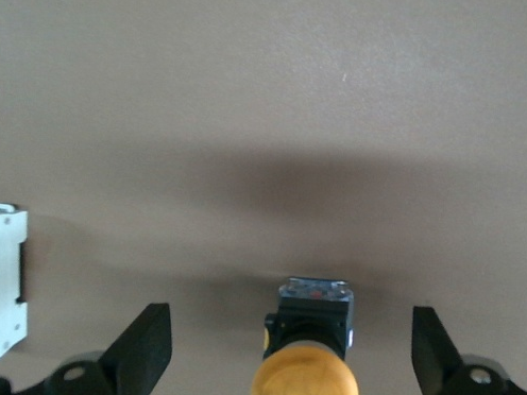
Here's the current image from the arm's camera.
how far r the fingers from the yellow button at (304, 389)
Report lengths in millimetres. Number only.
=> 28
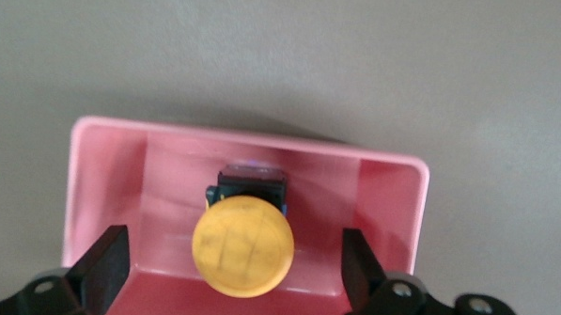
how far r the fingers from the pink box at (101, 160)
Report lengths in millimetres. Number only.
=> 71
